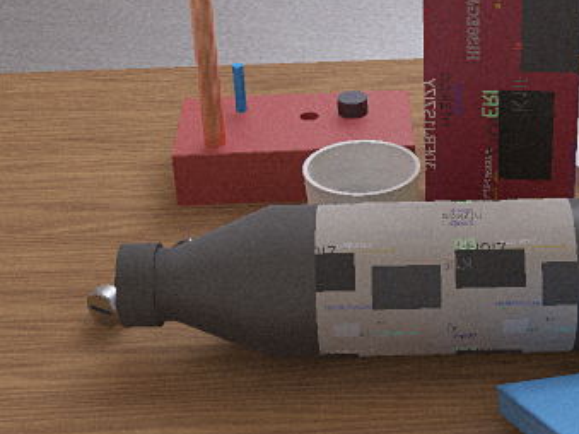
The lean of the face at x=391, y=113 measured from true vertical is 90 deg.
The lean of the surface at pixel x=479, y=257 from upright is 47 deg.
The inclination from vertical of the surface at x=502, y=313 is 5 deg.
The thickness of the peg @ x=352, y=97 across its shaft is 13 mm.
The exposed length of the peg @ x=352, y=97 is 8 mm.
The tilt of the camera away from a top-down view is 60 deg.
